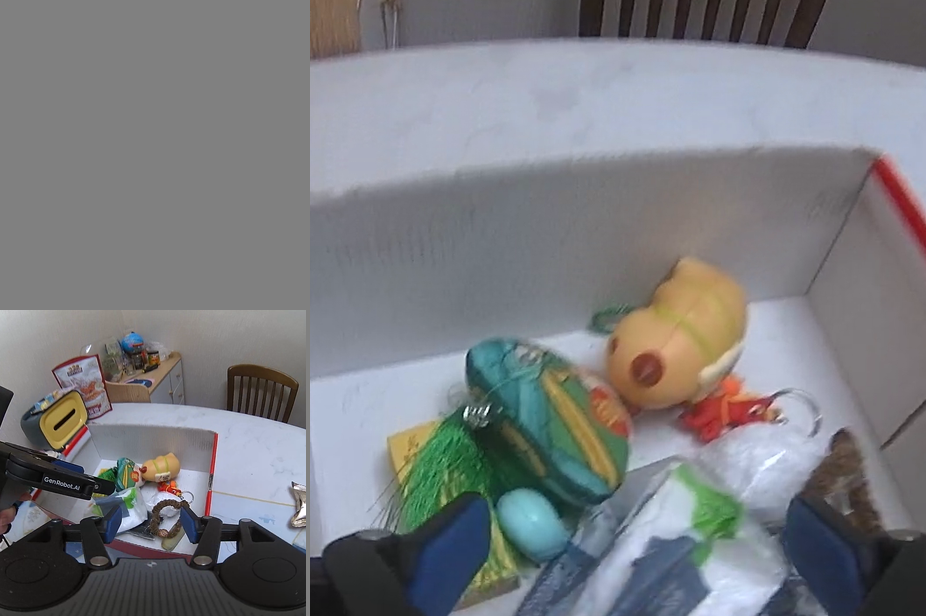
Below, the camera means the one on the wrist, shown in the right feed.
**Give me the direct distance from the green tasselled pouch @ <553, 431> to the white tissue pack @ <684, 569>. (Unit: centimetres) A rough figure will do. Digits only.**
7

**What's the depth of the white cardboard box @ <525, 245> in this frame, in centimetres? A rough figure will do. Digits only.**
27

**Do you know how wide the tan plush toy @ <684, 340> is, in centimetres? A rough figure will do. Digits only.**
5

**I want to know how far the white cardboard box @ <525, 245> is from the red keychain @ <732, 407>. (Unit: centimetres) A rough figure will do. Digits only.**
12

